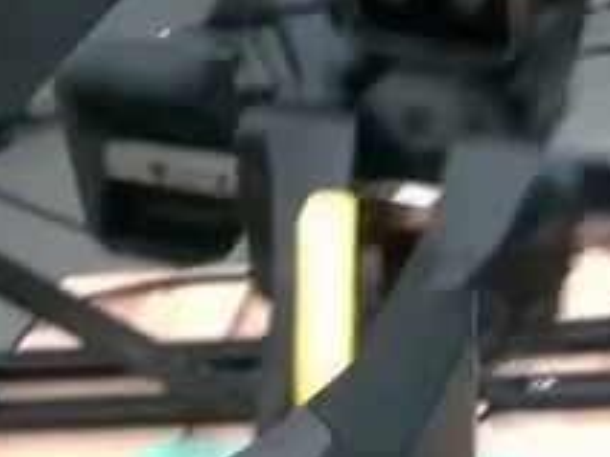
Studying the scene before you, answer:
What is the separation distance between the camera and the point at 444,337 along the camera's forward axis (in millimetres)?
88

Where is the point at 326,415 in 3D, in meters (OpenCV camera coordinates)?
(0.002, 0.014, 0.074)

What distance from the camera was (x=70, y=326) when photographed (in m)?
0.704

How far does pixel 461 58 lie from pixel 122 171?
0.327 ft

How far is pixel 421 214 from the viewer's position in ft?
0.764

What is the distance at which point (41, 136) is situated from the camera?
3.460 m

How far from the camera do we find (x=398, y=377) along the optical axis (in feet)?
0.262

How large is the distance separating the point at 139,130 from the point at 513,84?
99mm

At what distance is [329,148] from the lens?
0.783 feet

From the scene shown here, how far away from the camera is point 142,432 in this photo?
2.454ft

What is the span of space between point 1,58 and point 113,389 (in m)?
2.761

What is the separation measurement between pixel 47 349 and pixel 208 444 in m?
0.234

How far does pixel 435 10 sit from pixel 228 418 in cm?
54.2

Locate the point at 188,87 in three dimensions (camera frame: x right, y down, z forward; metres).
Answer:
(-0.028, -0.036, 0.249)

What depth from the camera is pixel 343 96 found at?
9.49 inches

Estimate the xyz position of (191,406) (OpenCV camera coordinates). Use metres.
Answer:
(-0.077, 0.128, 0.721)

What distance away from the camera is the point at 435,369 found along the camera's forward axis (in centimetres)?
8.1
